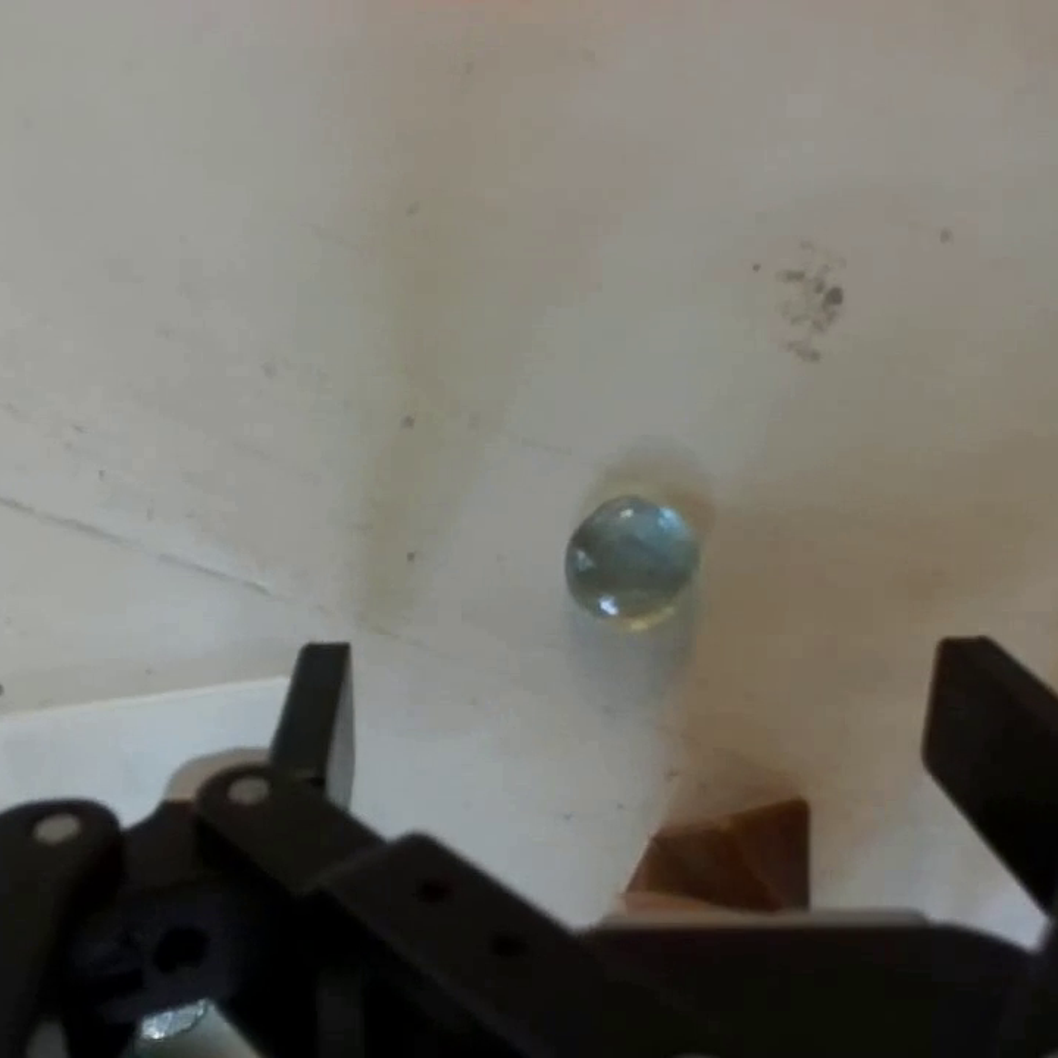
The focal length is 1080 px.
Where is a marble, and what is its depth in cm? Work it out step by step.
Location: (634, 562)
Opposite edges: (607, 621), (655, 499)
Size in the image = sqrt((655 - 607)^2 + (621 - 499)^2) = 131 px
Real size ≈ 2.0 cm
Depth = focal length * real size / size in the image = 1080 * 2.0 / 131 = 16.5 cm
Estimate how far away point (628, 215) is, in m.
0.15
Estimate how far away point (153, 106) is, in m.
0.15
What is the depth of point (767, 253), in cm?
15.2
